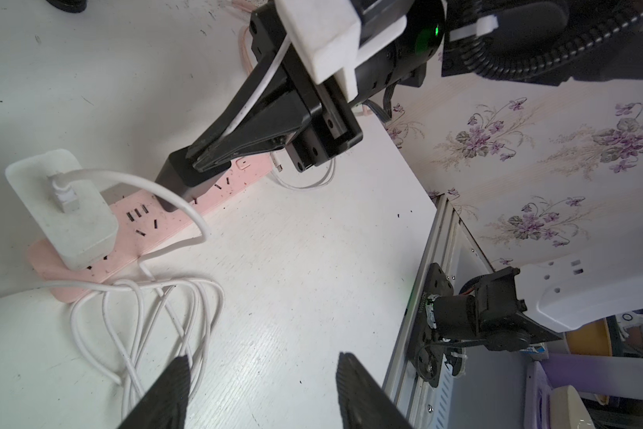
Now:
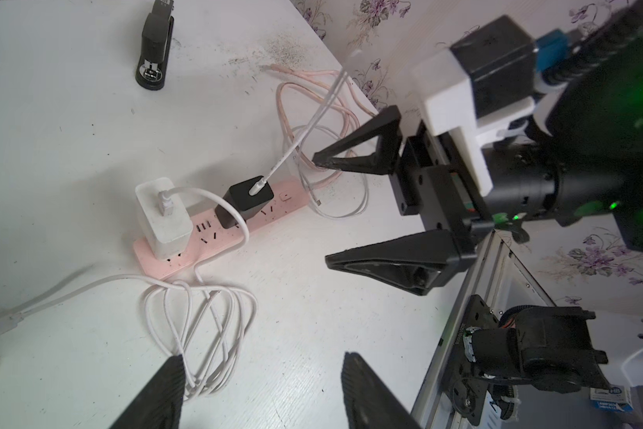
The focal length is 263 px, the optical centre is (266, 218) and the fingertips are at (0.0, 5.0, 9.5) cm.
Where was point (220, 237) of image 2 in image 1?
[163, 226]
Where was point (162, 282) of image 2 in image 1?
[98, 285]
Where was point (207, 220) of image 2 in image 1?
[142, 204]
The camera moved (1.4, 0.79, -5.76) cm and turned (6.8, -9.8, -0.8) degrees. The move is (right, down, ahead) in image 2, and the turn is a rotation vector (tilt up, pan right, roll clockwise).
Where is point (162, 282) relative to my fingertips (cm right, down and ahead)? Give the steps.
Match in image 1: (98, 285)
Lens distortion: small
Corrected for the turn = (98, 285) rotated by (-6.8, 9.8, 0.8) degrees = (150, 310)
Parallax in y = 310 − 282 = 28 px
Pixels from centre = 310 − 218 = 92 px
Depth = (focal length × move down − pixels from centre × move ahead) / parallax = (263 × 0.79 − 92 × (-5.76)) / 28 = (207.77 − (-529.92)) / 28 = 737.69 / 28 = 26.3 cm
Right of the camera ≈ -10.4 cm
Down from the camera ≈ 6.0 cm
From the fingertips = (right, down, depth) − fingertips = (-10.4, 6.0, 26.3) − (0.0, 5.0, 9.5) = (-10.4, 1.0, 16.8) cm
Between the fingers? no
